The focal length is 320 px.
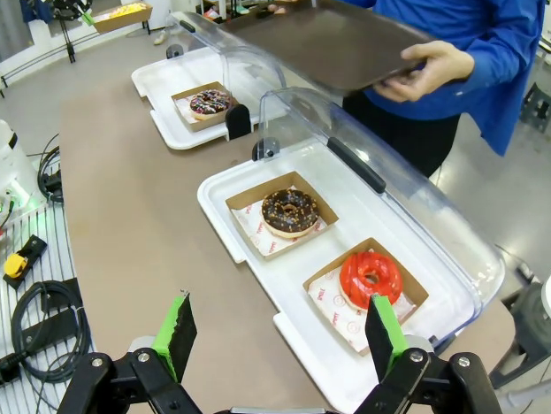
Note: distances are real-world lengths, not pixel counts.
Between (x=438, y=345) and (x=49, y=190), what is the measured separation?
96.9 cm

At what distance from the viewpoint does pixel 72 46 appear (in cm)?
294.1

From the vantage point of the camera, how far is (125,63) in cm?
281.3

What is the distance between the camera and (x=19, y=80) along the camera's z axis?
285.1 cm

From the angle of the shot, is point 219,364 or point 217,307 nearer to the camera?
point 219,364

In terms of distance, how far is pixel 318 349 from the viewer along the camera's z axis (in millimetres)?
403

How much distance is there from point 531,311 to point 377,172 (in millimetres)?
1148

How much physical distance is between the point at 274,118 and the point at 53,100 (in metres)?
3.004

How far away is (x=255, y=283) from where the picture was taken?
471mm

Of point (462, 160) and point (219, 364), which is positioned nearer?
point (219, 364)

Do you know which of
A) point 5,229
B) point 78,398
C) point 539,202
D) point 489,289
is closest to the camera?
point 78,398

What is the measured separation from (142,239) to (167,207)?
0.253ft

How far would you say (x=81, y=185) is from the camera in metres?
0.595

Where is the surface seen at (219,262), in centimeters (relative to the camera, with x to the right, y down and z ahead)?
(-8.8, 8.7, 49.3)

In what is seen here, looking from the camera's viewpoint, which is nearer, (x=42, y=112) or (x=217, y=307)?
(x=217, y=307)

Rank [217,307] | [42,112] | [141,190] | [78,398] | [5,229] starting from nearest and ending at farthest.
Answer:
[78,398] → [217,307] → [141,190] → [5,229] → [42,112]

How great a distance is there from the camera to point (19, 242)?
660mm

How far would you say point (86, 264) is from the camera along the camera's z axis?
1.572 ft

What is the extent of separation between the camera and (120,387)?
3.33 inches

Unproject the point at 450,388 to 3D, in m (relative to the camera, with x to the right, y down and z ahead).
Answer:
(0.056, 0.058, 0.079)

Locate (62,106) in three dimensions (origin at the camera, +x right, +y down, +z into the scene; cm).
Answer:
(-65.7, -31.4, 80.1)

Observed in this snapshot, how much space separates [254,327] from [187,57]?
839 millimetres

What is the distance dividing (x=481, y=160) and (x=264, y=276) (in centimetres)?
227.1
